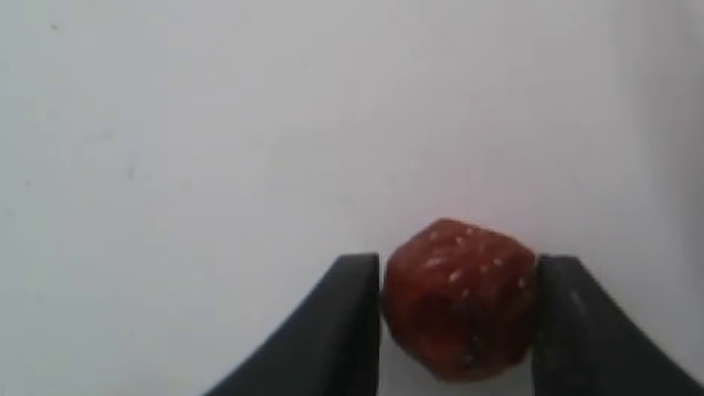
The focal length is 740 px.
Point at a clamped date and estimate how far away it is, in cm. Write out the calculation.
Position in the image: (461, 304)
Edge pixels: (450, 382), (466, 222)
Size in pixels = √((466 - 450)² + (382 - 222)²) = 161 px
Actual size ≈ 2.4 cm
Distance = focal length × actual size / size in pixels = 740 × 2.4 / 161 = 11.0 cm
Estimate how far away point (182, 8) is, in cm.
13.1
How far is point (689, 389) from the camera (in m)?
0.080
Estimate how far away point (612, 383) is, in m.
0.080
